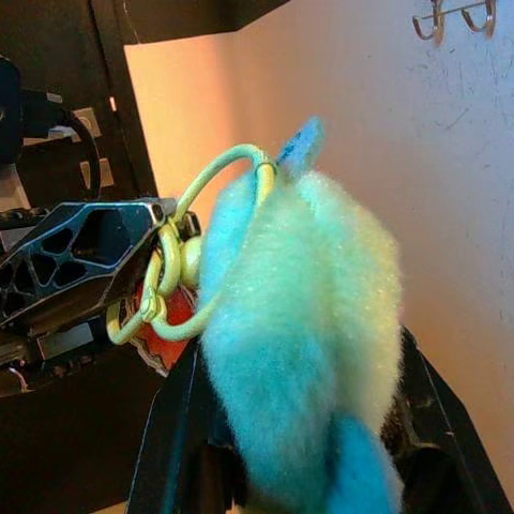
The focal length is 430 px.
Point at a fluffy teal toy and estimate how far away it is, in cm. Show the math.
Position in the image: (301, 336)
Endpoints: (211, 316), (397, 316)
Size in pixels = 397 - 211 = 186 px
Physical size: about 3.0 cm
Distance from the camera = focal length * physical size / size in pixels = 430 * 3.0 / 186 = 6.9 cm
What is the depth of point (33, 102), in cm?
17.3
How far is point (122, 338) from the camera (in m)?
0.11
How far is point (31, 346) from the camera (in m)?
0.12
